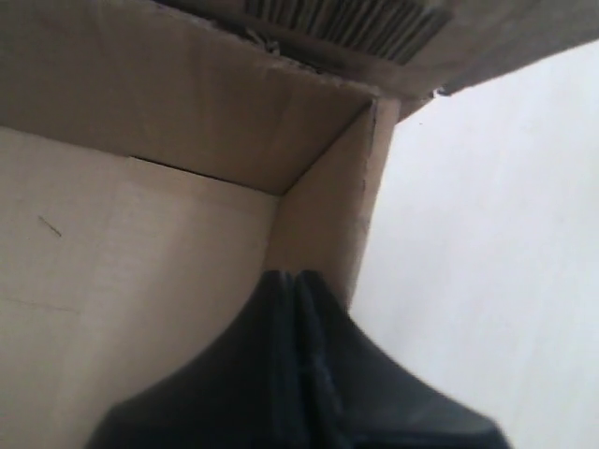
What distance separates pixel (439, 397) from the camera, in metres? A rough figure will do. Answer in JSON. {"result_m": 0.07}
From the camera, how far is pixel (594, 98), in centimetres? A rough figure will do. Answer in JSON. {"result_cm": 35}
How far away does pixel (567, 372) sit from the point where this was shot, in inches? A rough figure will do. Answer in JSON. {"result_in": 13}
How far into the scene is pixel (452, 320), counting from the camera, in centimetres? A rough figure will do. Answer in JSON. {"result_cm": 31}
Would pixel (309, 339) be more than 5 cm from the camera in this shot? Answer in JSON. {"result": true}
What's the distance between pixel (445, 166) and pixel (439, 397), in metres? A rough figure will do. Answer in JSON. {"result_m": 0.28}
